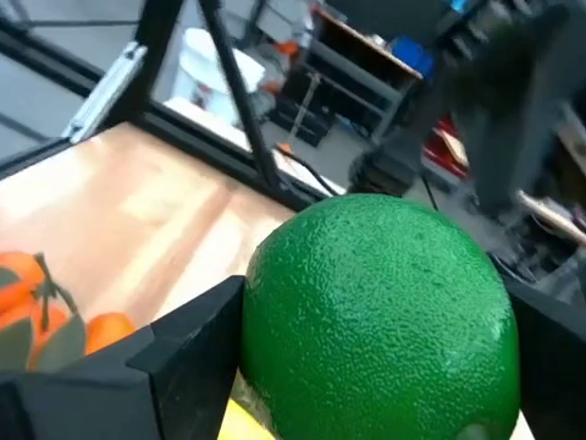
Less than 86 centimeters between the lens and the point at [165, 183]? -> Yes.
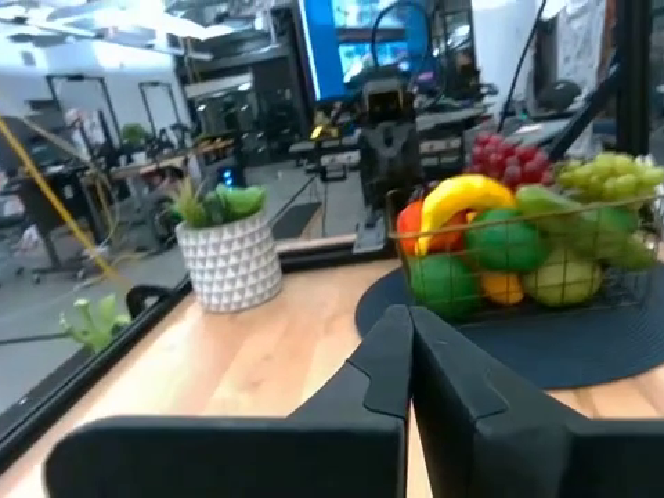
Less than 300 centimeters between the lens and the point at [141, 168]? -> No.
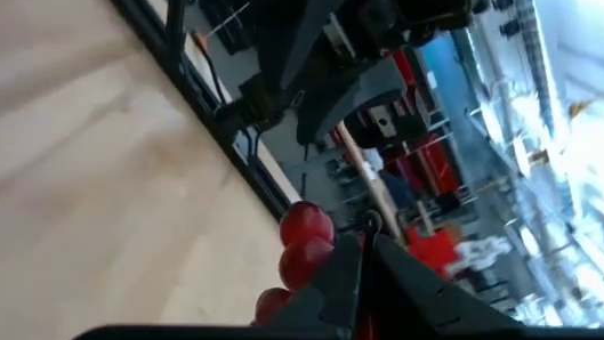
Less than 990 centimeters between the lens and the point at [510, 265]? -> Yes.
